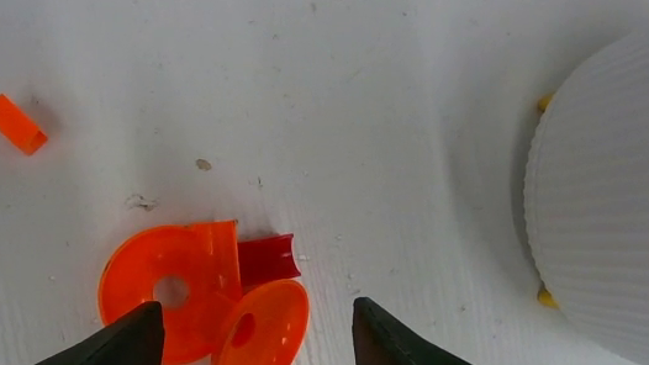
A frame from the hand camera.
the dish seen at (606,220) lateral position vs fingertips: 114 millimetres to the right
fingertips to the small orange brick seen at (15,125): 98 millimetres
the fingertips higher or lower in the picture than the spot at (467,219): lower
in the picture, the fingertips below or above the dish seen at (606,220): below
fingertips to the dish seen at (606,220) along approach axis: 27 millimetres
